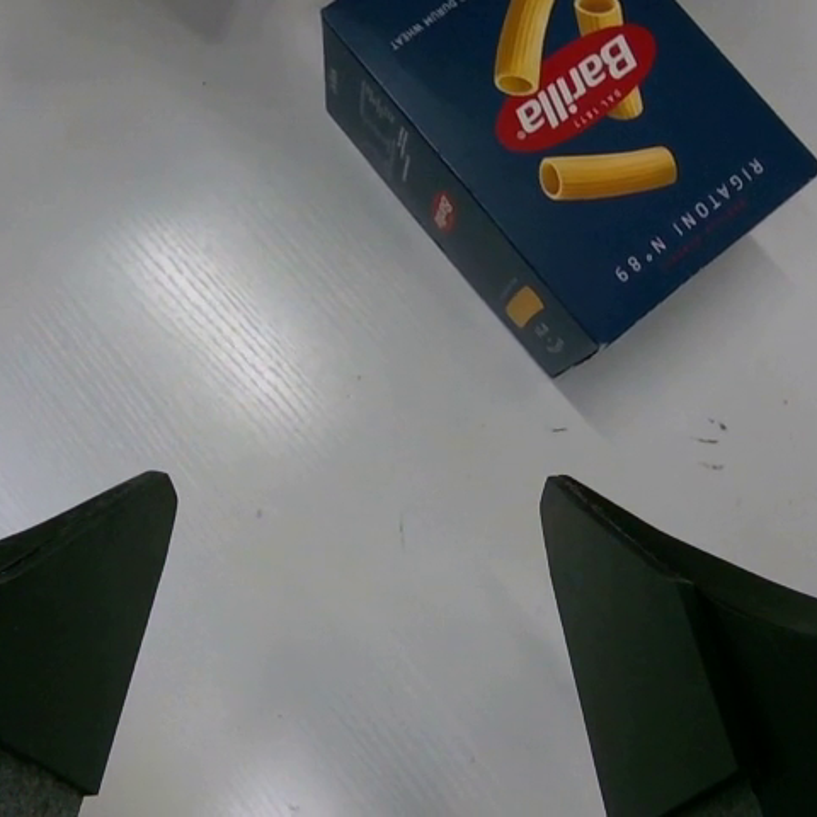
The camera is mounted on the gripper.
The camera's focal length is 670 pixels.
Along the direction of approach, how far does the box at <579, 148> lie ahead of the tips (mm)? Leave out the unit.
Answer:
190
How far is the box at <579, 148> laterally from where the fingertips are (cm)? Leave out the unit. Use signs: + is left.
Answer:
-9.1
